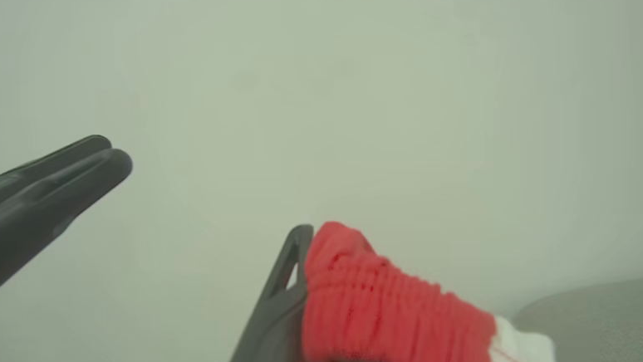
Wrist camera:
more distant: the spot at [224, 203] or the spot at [85, 160]: spot at [224, 203]
distance camera to the spot at [93, 80] (centimetres): 59
estimated 3D distance, the spot at [611, 14] to the spot at [85, 160] (centimetres): 54
nearer to lens (the spot at [209, 2] / the spot at [211, 233]): spot at [209, 2]
